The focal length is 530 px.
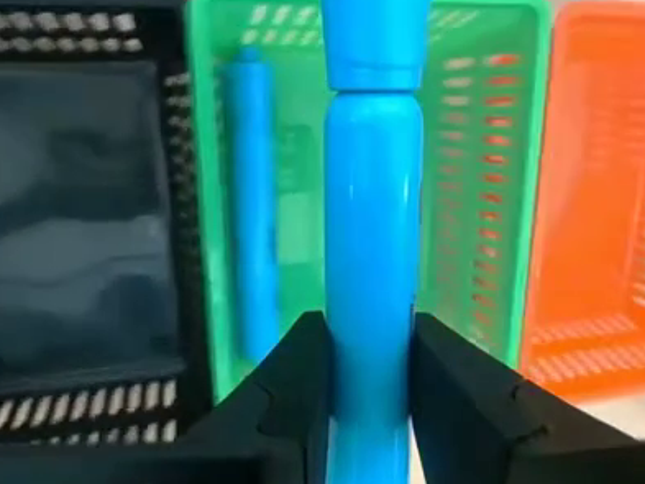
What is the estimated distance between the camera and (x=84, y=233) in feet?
0.668

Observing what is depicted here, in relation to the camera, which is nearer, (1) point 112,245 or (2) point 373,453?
(2) point 373,453

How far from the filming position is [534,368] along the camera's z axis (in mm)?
235

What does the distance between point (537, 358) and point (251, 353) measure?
0.129m

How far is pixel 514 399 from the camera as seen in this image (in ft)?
0.222

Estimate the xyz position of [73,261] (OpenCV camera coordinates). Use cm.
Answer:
(-9.7, 0.8, 20.5)

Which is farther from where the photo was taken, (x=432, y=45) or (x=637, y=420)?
(x=637, y=420)

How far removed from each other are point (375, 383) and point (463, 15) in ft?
0.430

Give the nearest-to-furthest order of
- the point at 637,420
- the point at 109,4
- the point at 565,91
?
the point at 109,4 → the point at 565,91 → the point at 637,420

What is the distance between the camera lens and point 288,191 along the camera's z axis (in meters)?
0.221

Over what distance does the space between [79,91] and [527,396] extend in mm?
182

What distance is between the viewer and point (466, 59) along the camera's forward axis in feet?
0.665

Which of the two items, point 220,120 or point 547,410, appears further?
point 220,120

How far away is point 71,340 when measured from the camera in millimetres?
213

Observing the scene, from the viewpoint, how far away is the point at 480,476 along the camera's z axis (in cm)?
6.6

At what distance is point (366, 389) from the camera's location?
91 mm

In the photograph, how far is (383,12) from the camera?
0.263 ft

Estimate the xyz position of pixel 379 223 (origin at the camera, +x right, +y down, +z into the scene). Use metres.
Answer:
(0.009, -0.003, 0.085)

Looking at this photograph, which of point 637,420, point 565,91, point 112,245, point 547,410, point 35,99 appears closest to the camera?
point 547,410

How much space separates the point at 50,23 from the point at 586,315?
0.872 feet

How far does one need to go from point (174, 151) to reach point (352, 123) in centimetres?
12.8

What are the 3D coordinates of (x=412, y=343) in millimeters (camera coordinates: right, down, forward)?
(16, 18, 93)

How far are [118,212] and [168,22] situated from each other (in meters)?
0.080
